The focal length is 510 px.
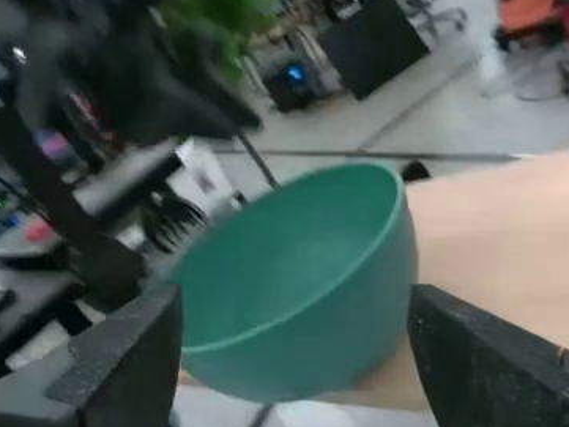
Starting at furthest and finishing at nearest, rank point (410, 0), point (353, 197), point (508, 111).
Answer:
point (410, 0) → point (508, 111) → point (353, 197)

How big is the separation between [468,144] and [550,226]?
263.4cm

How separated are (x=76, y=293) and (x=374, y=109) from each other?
334.5 cm

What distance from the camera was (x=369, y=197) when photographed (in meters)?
0.292

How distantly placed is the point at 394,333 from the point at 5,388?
0.194 meters

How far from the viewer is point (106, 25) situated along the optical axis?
317 millimetres

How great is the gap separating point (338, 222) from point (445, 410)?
225mm

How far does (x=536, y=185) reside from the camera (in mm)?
318

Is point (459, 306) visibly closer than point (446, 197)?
Yes

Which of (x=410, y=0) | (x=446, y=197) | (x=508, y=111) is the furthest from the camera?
(x=410, y=0)

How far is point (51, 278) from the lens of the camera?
112.8cm

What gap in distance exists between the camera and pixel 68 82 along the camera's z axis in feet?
0.907

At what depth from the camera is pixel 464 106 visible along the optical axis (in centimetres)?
322.1

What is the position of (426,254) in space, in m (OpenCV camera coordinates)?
(0.086, 0.025, 0.316)

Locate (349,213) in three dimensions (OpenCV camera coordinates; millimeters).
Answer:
(38, 0, 306)

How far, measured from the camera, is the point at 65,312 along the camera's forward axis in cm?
105.5

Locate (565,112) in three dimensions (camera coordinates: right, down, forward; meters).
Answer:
(1.339, -0.483, 2.509)

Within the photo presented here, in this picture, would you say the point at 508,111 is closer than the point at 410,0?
Yes

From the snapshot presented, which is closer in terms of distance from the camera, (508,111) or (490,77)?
(508,111)

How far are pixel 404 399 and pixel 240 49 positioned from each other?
0.399 m

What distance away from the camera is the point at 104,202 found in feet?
3.898

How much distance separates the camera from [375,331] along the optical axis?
221mm

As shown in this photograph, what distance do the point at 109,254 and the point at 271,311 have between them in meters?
0.481
